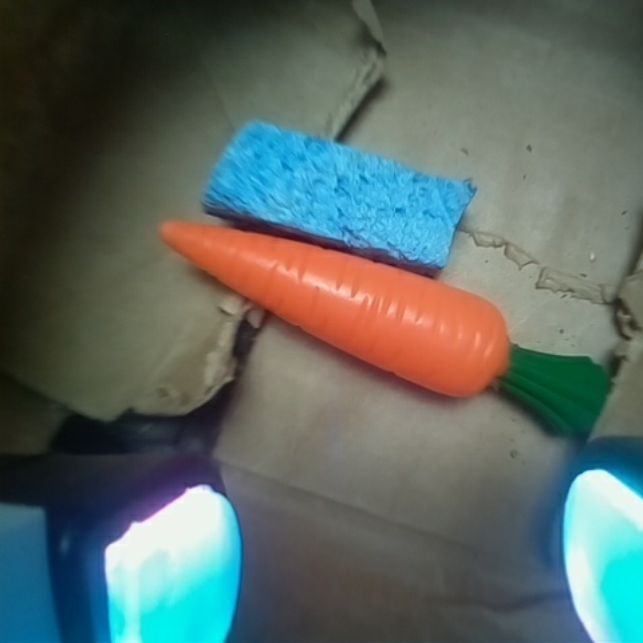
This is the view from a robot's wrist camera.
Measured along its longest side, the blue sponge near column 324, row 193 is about 64mm.
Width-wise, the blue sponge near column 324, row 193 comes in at 26mm.
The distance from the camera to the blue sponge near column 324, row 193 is 113mm.
